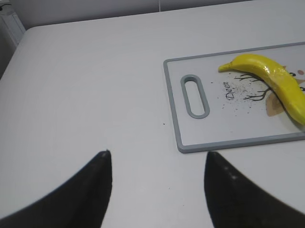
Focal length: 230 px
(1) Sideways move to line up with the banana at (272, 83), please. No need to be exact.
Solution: Right: 21 centimeters.
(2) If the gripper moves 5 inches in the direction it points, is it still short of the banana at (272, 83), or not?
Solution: Yep.
